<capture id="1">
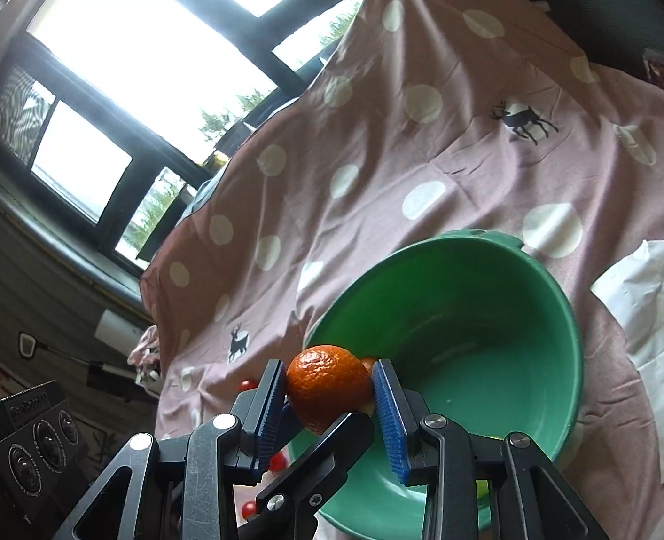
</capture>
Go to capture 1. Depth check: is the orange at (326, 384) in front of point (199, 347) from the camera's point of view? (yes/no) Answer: Yes.
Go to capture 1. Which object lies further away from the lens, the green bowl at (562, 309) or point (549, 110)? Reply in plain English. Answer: Measured from the camera, the farther of the green bowl at (562, 309) and point (549, 110) is point (549, 110).
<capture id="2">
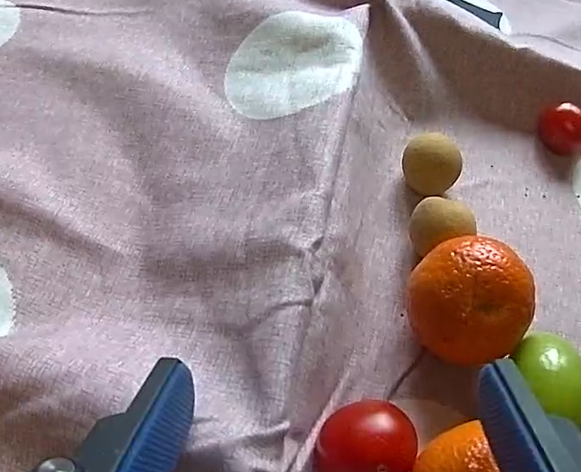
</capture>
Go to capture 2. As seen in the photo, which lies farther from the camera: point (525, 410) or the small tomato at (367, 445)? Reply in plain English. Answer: Checking point (525, 410) against the small tomato at (367, 445), the farther from the camera turns out to be the small tomato at (367, 445).
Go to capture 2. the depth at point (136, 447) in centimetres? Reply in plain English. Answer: Point (136, 447) is at a depth of 8.6 cm.
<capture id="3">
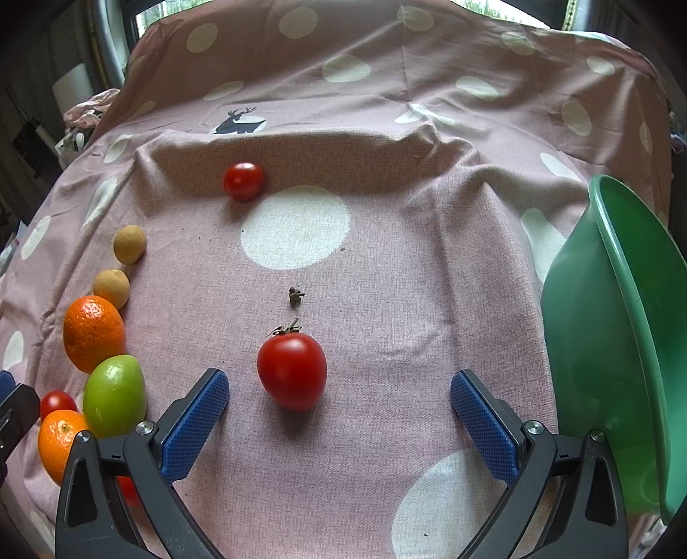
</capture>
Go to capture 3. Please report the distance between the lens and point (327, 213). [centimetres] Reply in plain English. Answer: The distance from the camera to point (327, 213) is 16.0 cm.
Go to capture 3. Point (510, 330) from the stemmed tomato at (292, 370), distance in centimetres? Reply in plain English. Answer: Point (510, 330) and the stemmed tomato at (292, 370) sit about 9.0 cm from each other.
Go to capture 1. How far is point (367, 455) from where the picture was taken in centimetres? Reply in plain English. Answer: From where the picture was taken, point (367, 455) is about 20.0 cm away.
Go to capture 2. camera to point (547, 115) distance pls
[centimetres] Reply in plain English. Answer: Along the camera's viewing axis, point (547, 115) is 23.8 cm out.
